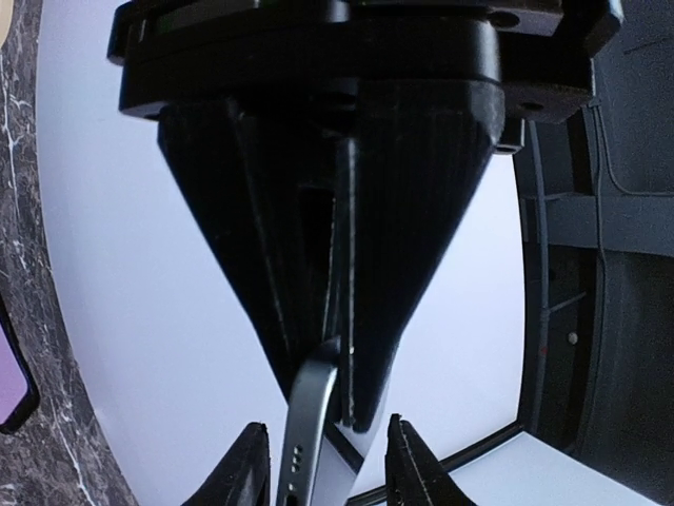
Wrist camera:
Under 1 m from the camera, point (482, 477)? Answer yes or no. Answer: yes
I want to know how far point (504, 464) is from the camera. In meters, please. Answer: 0.728
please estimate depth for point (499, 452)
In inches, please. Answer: 30.6
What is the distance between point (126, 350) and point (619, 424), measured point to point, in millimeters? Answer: 3048
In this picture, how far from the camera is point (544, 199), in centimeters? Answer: 228.8
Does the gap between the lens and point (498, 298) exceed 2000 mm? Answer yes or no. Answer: no
